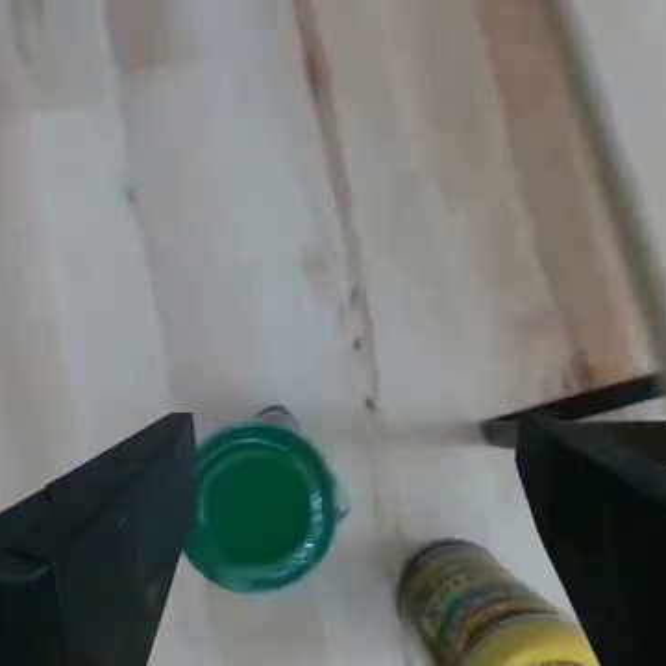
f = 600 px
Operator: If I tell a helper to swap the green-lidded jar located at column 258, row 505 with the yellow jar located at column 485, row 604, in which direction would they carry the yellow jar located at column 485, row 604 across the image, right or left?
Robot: Left
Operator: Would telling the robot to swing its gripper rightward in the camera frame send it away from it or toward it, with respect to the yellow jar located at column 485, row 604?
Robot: Toward it
